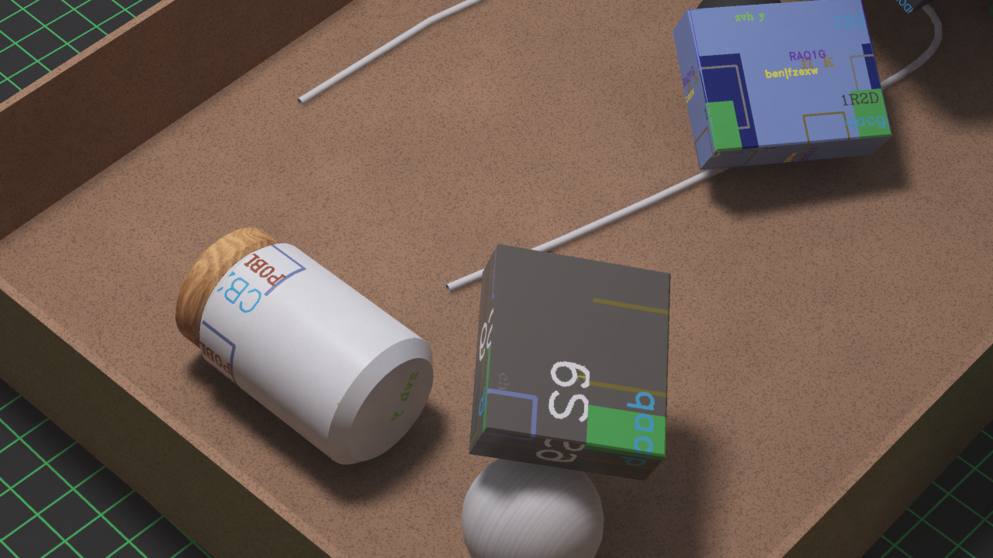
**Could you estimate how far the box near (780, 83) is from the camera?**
About 960 millimetres.

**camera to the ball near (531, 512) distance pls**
Depth: 799 millimetres.

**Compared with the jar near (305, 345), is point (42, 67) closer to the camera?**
no

